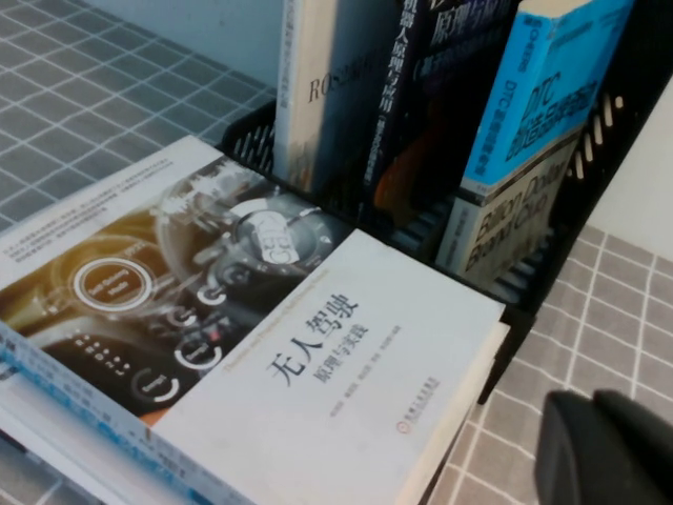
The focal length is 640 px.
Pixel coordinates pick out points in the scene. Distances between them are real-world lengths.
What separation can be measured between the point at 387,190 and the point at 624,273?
25.6cm

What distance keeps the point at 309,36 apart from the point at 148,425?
0.277 m

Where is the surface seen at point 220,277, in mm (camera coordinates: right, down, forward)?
(-63, 6, 353)

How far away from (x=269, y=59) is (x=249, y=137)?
23.6cm

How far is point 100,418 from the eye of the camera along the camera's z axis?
309 mm

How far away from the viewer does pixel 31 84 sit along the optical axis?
608mm

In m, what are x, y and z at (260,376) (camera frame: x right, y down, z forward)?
(-0.036, 0.054, 0.313)

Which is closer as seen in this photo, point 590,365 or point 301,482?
point 301,482

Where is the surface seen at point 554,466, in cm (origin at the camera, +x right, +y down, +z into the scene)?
(3.7, 3.4, 10.8)

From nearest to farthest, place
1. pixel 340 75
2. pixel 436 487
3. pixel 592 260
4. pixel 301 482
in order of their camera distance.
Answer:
pixel 301 482 → pixel 436 487 → pixel 340 75 → pixel 592 260

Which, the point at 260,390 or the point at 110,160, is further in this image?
the point at 110,160

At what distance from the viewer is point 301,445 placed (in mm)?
291

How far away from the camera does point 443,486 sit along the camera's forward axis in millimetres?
395

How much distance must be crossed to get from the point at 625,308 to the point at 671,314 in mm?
45

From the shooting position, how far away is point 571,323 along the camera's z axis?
1.741 feet

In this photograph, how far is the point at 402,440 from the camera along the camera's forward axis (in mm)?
301

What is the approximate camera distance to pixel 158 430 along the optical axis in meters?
0.282

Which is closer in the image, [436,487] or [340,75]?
[436,487]

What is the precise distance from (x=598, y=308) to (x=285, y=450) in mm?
366

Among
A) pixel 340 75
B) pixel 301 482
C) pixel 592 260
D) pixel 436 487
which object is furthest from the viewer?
pixel 592 260

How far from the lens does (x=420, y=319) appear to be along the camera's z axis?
35.9 cm

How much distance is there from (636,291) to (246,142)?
372mm

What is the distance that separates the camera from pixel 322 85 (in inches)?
18.69
